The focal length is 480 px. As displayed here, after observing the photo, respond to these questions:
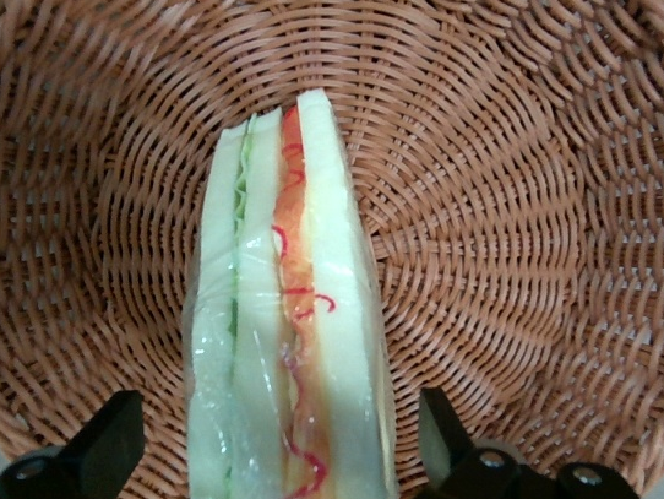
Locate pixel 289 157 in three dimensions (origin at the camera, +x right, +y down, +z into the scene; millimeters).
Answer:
(-15, -32, 165)

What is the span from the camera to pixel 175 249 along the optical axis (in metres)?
0.211

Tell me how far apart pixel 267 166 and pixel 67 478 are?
10.6cm

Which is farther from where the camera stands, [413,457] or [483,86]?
[413,457]

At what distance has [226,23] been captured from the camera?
0.193 metres

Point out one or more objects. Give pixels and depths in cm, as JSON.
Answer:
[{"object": "sandwich", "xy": [288, 341], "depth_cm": 12.8}]

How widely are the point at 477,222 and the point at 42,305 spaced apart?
185mm

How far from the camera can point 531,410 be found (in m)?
0.213

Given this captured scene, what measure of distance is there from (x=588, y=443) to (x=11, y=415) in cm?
22.9

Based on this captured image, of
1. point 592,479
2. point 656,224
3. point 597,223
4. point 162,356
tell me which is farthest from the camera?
point 162,356

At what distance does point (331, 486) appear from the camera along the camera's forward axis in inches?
4.30

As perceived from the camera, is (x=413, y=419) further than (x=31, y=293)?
Yes

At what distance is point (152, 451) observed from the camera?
0.215 meters

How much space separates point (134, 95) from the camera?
19.9 cm

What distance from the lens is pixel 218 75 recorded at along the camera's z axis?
19.6cm

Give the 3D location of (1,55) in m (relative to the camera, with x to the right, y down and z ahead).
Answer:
(-0.109, -0.064, 0.158)

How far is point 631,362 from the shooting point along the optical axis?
0.185 m

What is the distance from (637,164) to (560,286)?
0.193ft
